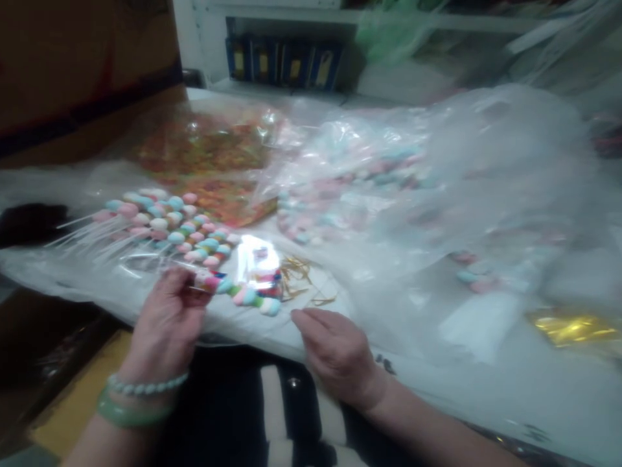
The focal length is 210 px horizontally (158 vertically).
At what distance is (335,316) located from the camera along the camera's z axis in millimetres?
254

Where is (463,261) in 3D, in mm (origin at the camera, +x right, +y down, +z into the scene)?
(302, 77, 500)

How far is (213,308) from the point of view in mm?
314

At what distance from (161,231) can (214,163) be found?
340mm

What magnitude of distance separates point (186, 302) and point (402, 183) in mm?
487

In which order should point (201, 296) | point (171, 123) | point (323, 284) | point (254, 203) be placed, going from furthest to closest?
point (171, 123), point (254, 203), point (323, 284), point (201, 296)

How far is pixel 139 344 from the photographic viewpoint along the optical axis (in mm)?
174

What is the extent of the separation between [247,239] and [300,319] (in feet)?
0.785

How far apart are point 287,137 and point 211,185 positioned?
24.5 cm

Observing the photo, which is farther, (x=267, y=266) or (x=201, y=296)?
(x=267, y=266)

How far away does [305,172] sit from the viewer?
0.459 metres

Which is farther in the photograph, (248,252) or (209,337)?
(248,252)

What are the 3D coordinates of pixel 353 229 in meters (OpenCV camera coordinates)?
(0.062, -0.009, 0.338)

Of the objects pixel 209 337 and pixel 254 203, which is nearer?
pixel 209 337

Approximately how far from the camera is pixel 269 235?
1.404 ft

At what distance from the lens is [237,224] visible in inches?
16.57

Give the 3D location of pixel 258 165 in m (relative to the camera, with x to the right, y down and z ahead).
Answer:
(-0.147, -0.251, 0.557)

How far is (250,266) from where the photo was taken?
0.370m

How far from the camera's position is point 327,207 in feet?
1.471

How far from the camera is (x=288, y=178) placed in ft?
1.492

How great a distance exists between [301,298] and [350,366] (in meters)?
0.163

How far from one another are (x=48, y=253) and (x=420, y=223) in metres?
0.693

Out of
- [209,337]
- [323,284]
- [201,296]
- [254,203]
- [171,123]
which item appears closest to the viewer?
[201,296]
